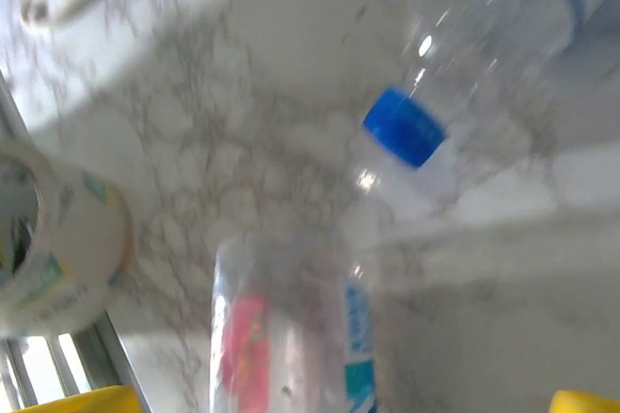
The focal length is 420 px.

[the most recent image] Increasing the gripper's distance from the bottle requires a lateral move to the left.
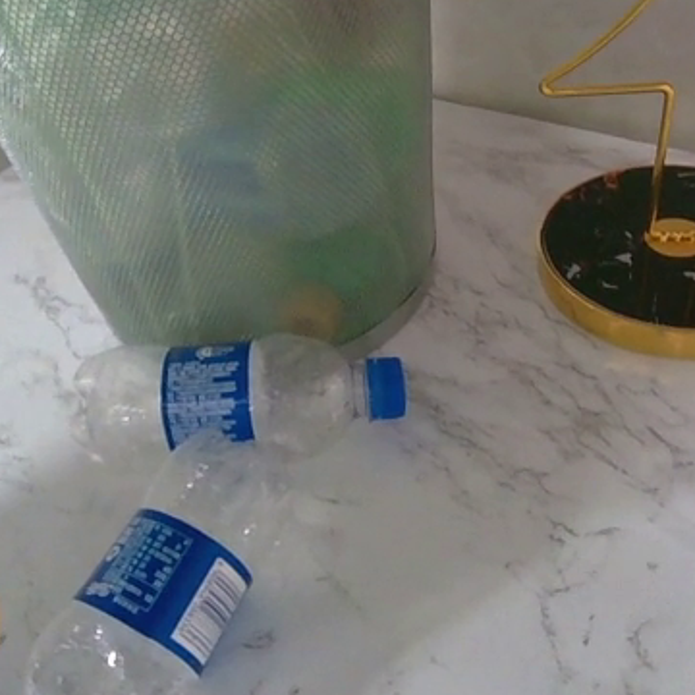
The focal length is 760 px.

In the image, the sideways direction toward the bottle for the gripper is left.
